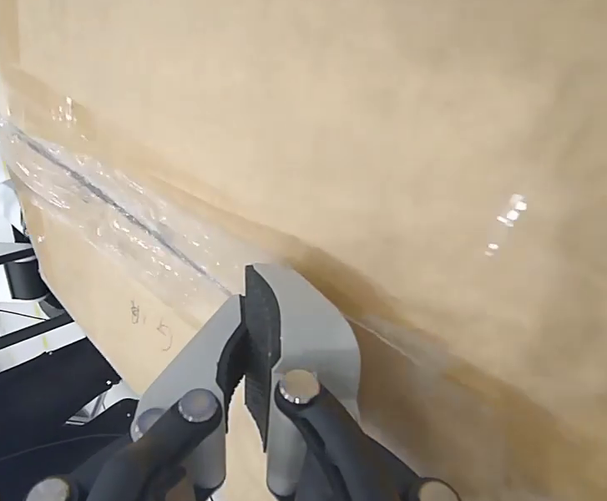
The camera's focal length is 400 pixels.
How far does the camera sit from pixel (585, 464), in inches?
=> approximately 3.2 inches
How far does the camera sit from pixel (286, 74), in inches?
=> approximately 4.0 inches
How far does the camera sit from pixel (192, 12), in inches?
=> approximately 4.5 inches
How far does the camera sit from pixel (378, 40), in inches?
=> approximately 3.3 inches
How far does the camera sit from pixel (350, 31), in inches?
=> approximately 3.4 inches
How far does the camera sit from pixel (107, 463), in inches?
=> approximately 2.6 inches
